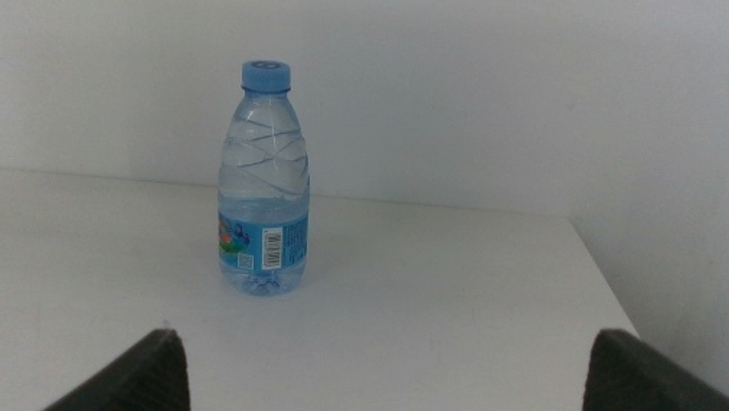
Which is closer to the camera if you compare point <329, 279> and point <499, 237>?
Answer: point <329, 279>
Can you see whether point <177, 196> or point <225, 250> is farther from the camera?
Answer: point <177, 196>
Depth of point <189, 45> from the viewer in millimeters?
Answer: 598mm
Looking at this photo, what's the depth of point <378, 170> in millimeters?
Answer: 650mm
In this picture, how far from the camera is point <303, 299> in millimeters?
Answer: 480mm
